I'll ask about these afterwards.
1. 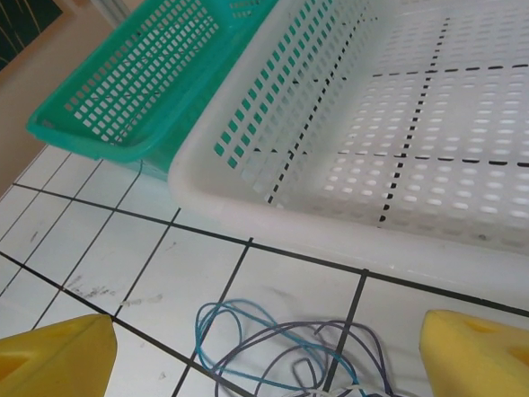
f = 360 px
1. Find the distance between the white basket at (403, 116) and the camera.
12 in.
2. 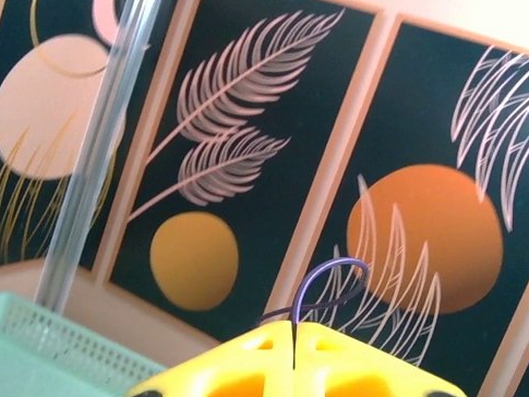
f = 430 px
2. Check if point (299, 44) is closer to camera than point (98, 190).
Yes.
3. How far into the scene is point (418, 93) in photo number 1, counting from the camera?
12 in.
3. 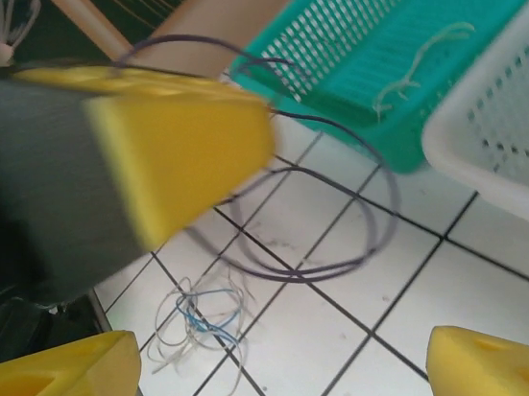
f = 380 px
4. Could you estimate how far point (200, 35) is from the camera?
29 in.
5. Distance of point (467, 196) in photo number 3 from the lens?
13 in.
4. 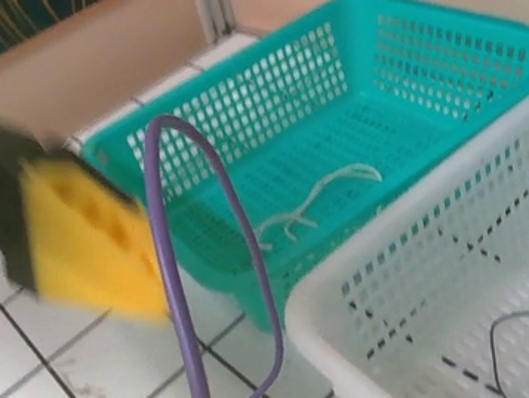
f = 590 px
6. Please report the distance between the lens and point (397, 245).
15 in.
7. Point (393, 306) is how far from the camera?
15 in.
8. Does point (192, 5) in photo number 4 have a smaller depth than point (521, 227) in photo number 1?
No.
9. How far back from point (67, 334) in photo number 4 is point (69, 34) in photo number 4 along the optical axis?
12 in.
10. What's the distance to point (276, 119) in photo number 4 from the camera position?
25 in.
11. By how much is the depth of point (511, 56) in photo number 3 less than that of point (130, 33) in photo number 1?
8 in.
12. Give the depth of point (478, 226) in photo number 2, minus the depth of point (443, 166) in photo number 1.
14 in.
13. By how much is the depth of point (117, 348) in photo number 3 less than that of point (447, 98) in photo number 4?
20 in.
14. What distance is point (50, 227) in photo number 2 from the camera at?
33 in.
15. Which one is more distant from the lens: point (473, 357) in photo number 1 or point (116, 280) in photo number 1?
Point (116, 280) in photo number 1.
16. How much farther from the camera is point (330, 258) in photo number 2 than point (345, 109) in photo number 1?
15 in.
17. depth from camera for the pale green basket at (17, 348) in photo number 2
29 in.
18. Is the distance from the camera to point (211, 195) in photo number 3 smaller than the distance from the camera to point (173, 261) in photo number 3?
Yes.
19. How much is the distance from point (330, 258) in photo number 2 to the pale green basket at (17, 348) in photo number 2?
21 in.
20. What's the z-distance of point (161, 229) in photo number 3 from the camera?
3 in.
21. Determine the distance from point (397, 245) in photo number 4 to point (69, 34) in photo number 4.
24 in.
